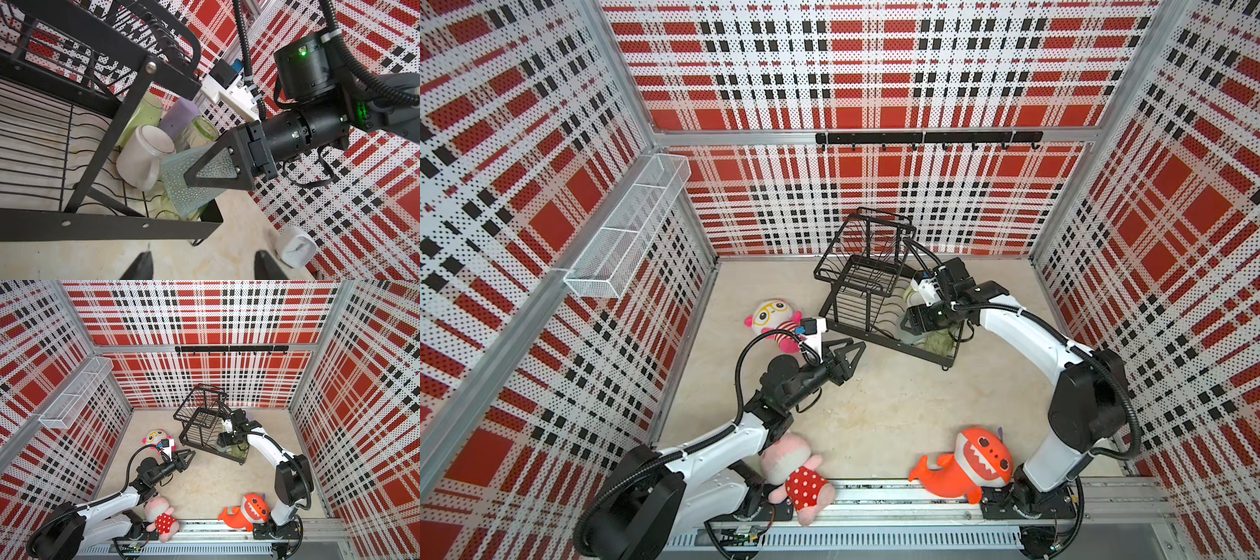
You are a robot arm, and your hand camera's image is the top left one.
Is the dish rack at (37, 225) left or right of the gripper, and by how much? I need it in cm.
I'd say 17.4 cm left.
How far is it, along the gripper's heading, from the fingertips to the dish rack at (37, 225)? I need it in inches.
3.6 in along the approach axis.
